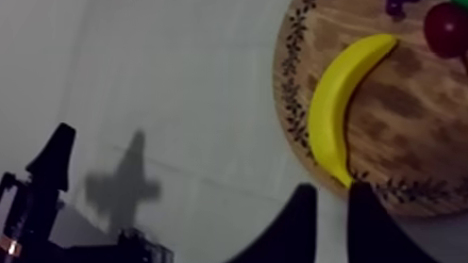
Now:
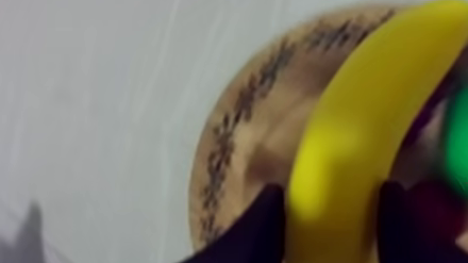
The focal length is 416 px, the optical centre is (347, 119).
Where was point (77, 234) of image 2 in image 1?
[176, 139]
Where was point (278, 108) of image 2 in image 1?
out of view
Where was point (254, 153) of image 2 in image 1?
[321, 27]
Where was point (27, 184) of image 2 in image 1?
[132, 116]
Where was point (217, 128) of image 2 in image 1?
[292, 16]
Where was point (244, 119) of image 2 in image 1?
[312, 6]
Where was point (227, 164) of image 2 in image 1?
[301, 39]
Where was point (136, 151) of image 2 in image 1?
[230, 56]
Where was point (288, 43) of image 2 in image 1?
out of view
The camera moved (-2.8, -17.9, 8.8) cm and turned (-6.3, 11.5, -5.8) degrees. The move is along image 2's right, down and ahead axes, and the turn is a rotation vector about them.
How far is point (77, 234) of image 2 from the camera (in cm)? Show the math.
In image 1: (176, 139)
Lens distortion: too large to triangulate
Depth by eye ~ 36.6 cm
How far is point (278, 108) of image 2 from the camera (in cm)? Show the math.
In image 1: out of view, so can't triangulate
Depth by eye ~ 32.0 cm
